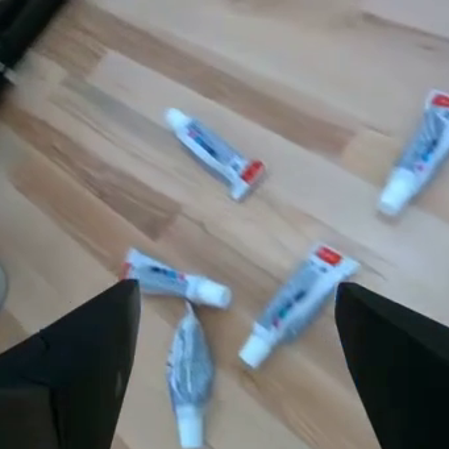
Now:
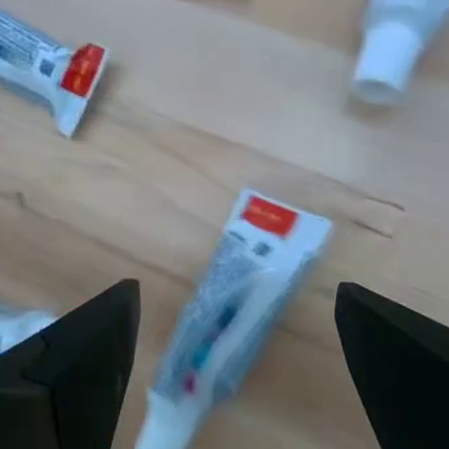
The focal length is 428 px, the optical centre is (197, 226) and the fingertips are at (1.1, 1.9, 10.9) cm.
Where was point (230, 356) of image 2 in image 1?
[297, 316]
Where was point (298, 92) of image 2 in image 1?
[353, 202]
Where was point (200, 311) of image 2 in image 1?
[288, 291]
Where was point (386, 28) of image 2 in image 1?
[395, 183]
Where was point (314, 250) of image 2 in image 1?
[347, 274]
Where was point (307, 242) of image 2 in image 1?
[345, 270]
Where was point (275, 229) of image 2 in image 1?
[330, 262]
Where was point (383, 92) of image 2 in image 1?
[390, 210]
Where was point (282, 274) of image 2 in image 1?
[330, 282]
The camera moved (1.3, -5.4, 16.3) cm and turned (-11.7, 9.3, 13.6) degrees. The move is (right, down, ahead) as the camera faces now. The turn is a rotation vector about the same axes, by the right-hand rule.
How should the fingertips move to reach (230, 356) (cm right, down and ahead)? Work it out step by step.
Same point in image 1: (297, 316)
Lens distortion: small
Without the rotation = (297, 316) rotated by (11.7, -9.3, -13.6) degrees = (232, 210)
Parallax in y = 210 - 356 = -146 px
Pixels from centre = 210 - 226 = -16 px
Depth = (focal length * move down - pixels from centre * move ahead) / parallax = (428 * (-5.4) - (-16) * 16.3) / (-146) = (-2311.2 - (-260.8)) / (-146) = -2050.4 / (-146) = 14.0 cm
Right of the camera = (x - centre x) * depth / focal length = (230 - 197) * 14.0 / 428 = 1.1 cm
Down from the camera = (y - centre y) * depth / focal length = (356 - 226) * 14.0 / 428 = 4.3 cm
Offset = (right, down, depth) - fingertips = (1.1, 4.3, 14.0) - (1.1, 1.9, 10.9) = (0.0, 2.4, 3.1) cm
If I closed now, would that point be between the fingertips? no
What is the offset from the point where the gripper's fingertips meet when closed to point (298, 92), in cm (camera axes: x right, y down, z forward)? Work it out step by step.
Same point in image 1: (353, 202)
Lens distortion: small
Without the rotation = (353, 202) rotated by (11.7, -9.3, -13.6) degrees = (263, 87)
Parallax in x = 263 - 298 = -35 px
Pixels from centre = 263 - 197 = 66 px
Depth = (focal length * move right - pixels from centre * move ahead) / parallax = (428 * 1.3 - 66 * 16.3) / (-35) = (556.4 - 1075.8) / (-35) = -519.4 / (-35) = 14.8 cm
Right of the camera = (x - centre x) * depth / focal length = (298 - 197) * 14.8 / 428 = 3.5 cm
Down from the camera = (y - centre y) * depth / focal length = (92 - 226) * 14.8 / 428 = -4.6 cm
Offset = (right, down, depth) - fingertips = (3.5, -4.6, 14.8) - (1.1, 1.9, 10.9) = (2.4, -6.5, 3.9) cm
If I closed now, would that point be between the fingertips? no
